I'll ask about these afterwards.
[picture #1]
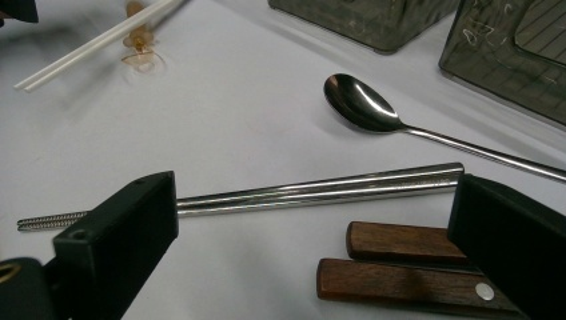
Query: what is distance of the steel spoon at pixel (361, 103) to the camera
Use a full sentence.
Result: The depth of the steel spoon at pixel (361, 103) is 16.8 cm.
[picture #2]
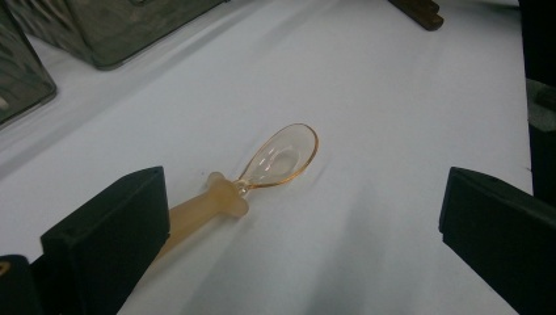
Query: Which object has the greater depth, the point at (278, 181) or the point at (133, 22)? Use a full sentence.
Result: Comparing how far the point at (278, 181) and the point at (133, 22) are from the camera, the farther is the point at (133, 22).
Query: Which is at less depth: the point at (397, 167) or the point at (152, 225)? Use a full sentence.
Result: Comparing the point at (397, 167) and the point at (152, 225), the smaller distance from the camera belongs to the point at (152, 225).
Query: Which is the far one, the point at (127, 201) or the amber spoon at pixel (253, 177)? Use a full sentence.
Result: Ranking the point at (127, 201) and the amber spoon at pixel (253, 177) by depth, the farther comes out as the amber spoon at pixel (253, 177).
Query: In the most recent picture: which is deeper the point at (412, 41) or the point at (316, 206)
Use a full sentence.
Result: Between the point at (412, 41) and the point at (316, 206), the one lying at greater depth is the point at (412, 41).
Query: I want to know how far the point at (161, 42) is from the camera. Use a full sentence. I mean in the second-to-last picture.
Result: Seen from the camera, the point at (161, 42) lies at a depth of 27.4 cm.
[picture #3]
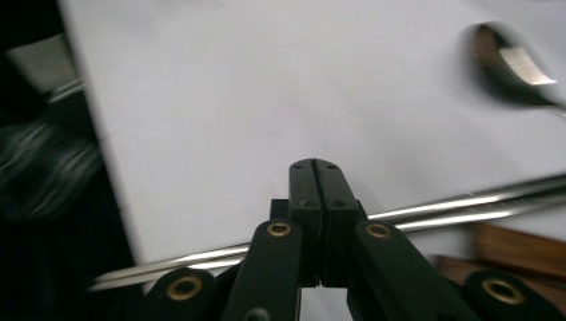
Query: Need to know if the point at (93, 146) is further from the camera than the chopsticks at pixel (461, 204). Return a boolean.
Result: true
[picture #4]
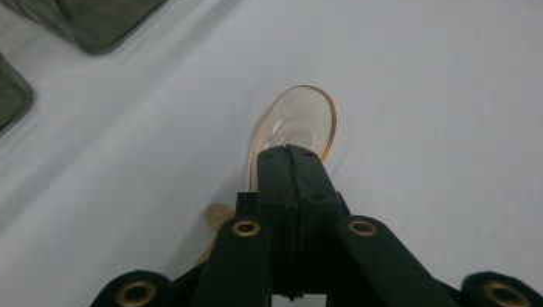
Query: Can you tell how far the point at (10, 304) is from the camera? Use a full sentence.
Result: The camera is separated from the point at (10, 304) by 10.0 cm.
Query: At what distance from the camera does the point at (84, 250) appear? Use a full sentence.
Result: The point at (84, 250) is at a depth of 10.9 cm.
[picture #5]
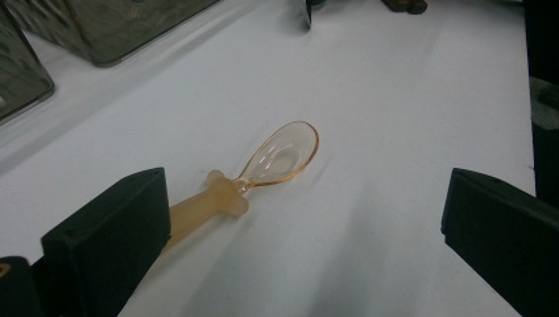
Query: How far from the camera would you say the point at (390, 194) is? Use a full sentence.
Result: The camera depth at the point at (390, 194) is 15.5 cm.
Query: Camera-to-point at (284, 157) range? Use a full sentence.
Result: Along the camera's viewing axis, the point at (284, 157) is 16.2 cm out.
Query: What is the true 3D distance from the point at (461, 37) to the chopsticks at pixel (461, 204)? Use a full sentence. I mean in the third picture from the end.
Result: The straight-line distance between the point at (461, 37) and the chopsticks at pixel (461, 204) is 10.0 cm.
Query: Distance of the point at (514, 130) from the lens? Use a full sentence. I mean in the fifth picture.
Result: The camera sees the point at (514, 130) at a depth of 19.7 cm.
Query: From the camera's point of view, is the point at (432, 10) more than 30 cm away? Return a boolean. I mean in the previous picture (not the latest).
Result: false
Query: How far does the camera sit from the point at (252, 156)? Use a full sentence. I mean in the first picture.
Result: Looking through the camera, the point at (252, 156) is about 17.1 cm away.
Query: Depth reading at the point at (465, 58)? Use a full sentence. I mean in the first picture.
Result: Measured from the camera, the point at (465, 58) is 17.8 cm away.
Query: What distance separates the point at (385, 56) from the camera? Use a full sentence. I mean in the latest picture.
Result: The camera sees the point at (385, 56) at a depth of 23.7 cm.
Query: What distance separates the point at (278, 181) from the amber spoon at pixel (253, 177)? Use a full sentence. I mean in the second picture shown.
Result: In the real scene, the point at (278, 181) and the amber spoon at pixel (253, 177) are separated by 1.4 cm, point to point.
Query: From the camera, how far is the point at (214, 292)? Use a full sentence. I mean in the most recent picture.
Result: The distance between the lens and the point at (214, 292) is 11.7 cm.
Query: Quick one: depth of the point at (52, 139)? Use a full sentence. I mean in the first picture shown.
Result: The estimated depth of the point at (52, 139) from the camera is 20.7 cm.
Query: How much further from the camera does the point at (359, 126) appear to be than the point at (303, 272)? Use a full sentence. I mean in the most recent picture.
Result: How much farther the point at (359, 126) is than the point at (303, 272) from the camera: 5.9 cm.
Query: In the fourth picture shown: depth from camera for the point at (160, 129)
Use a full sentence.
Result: The point at (160, 129) has a depth from the camera of 13.1 cm.
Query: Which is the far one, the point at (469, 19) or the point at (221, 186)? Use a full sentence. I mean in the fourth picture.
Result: Of the point at (469, 19) and the point at (221, 186), the more distant from the viewpoint is the point at (469, 19).
